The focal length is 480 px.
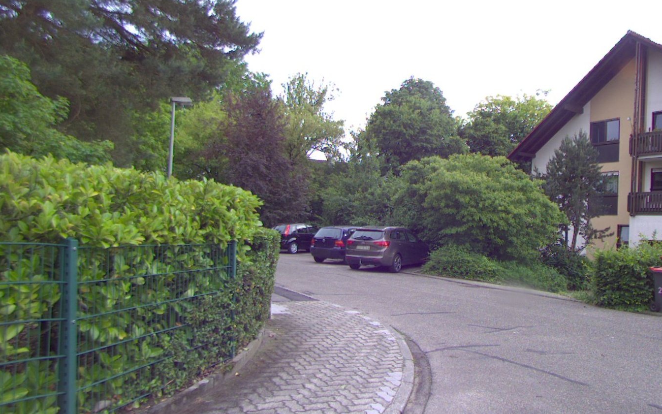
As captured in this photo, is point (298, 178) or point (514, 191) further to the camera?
point (298, 178)

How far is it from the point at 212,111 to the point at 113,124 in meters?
21.8

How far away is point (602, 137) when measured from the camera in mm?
25295

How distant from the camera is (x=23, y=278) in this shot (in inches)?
111

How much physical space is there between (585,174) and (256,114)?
1724 centimetres

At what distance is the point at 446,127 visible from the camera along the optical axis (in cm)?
3740

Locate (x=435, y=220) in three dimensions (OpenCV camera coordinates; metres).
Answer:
(3.99, 0.49, 18.07)

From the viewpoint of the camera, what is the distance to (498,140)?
1578 inches

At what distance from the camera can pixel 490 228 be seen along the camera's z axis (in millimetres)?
16226

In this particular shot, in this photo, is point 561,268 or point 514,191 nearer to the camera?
point 514,191

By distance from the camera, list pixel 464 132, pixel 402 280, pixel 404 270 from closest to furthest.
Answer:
pixel 402 280 < pixel 404 270 < pixel 464 132

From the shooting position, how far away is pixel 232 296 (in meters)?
4.62

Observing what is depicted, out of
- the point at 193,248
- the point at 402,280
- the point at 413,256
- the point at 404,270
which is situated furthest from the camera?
the point at 413,256

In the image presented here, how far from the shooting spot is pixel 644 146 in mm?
21921

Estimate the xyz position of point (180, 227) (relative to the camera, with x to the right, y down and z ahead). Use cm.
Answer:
(-116, 16, 396)

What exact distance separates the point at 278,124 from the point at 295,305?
73.3 feet

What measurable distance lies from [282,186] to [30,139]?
21435 mm

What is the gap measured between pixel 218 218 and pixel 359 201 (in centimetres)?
2182

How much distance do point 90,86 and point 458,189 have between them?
10.9 metres

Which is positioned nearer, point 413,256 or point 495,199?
point 495,199

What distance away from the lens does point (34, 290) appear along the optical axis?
2858 millimetres

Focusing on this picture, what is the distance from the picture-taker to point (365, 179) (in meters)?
26.3

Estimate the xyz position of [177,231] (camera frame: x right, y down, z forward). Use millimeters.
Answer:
(-1193, 189, 3976)
